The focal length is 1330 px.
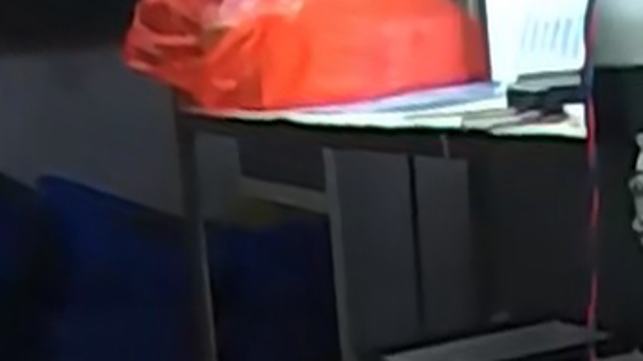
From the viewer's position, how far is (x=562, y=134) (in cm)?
101.6

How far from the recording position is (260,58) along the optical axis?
1606 millimetres

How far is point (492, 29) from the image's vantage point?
1.621 meters

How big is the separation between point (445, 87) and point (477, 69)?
5.7 centimetres

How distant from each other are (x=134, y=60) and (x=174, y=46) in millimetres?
92

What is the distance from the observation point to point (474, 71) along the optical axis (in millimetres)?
1542

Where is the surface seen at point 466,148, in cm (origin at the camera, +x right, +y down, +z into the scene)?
(12.6, -2.7, 115.6)

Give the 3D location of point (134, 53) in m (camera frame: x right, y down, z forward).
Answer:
(-0.251, -0.170, 1.801)

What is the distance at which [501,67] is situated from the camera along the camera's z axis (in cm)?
161.2

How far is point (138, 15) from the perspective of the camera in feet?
5.801

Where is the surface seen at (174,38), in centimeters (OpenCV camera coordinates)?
(-19.2, -18.5, 175.6)

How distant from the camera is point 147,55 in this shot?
70.17 inches

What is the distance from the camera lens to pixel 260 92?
1.597m

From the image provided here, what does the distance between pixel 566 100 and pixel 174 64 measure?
2.624 feet

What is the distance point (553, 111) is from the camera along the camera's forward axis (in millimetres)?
1051
